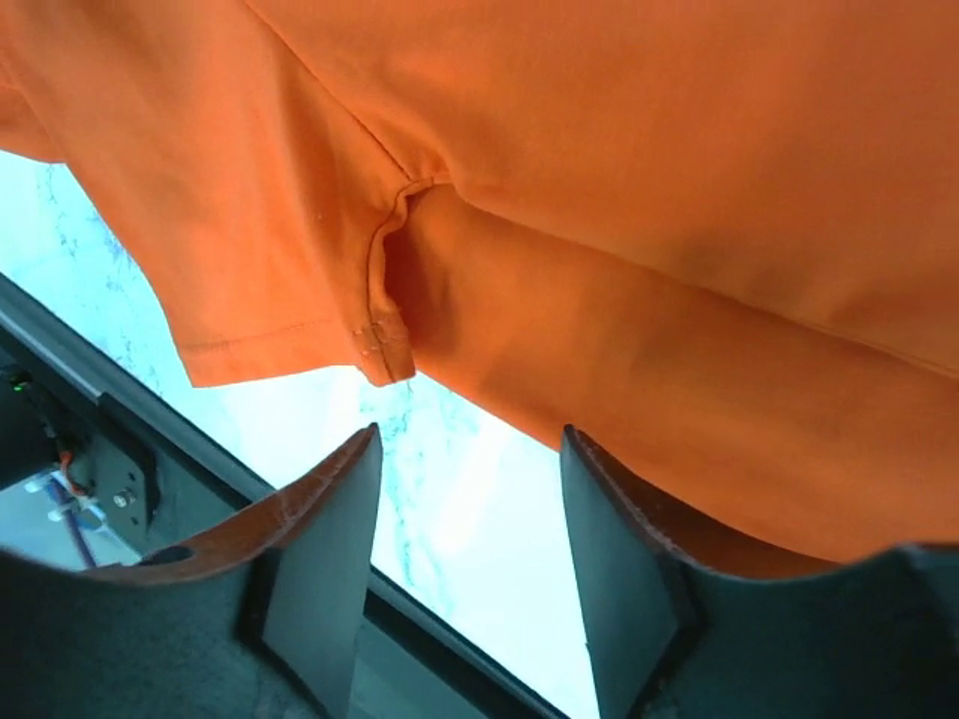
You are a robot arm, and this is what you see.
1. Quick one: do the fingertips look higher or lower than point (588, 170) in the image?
Lower.
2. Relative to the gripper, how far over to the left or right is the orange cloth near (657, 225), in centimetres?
4.2 centimetres right.
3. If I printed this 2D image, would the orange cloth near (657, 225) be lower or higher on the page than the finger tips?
Higher.
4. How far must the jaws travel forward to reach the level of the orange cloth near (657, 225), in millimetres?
25 millimetres.
